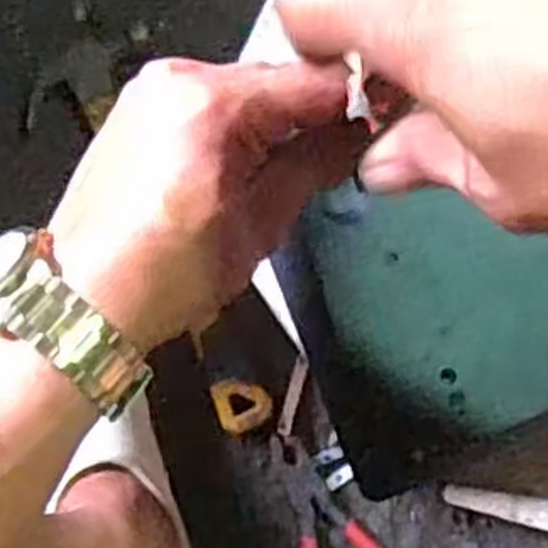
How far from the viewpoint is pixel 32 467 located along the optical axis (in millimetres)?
308

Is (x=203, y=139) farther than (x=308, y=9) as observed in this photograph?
Yes

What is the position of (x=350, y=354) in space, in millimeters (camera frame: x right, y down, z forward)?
(33, 34, 425)

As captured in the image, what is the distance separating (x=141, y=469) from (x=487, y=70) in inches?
17.70

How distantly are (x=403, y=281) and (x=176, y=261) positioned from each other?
136mm

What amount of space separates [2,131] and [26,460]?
42.2 centimetres

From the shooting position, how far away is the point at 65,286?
0.32 metres

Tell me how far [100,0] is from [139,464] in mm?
317

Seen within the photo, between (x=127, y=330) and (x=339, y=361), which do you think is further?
(x=339, y=361)

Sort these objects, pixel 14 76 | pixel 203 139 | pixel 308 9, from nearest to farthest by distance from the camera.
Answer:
pixel 308 9 < pixel 203 139 < pixel 14 76

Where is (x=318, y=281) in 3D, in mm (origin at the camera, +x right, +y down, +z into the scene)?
(19, 3, 424)

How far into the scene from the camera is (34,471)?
12.13 inches

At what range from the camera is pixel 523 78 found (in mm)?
194

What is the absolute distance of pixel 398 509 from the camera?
27.03 inches

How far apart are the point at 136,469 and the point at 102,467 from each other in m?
0.02

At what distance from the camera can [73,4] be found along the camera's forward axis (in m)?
0.68

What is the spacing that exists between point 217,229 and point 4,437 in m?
0.09

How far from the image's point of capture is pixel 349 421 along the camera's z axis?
0.43m

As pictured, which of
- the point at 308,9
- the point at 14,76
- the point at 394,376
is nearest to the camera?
the point at 308,9

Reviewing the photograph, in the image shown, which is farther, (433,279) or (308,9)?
(433,279)

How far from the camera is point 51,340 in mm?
313

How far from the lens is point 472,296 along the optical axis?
426mm

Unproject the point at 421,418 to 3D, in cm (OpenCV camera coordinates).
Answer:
(6.3, 6.1, 42.6)
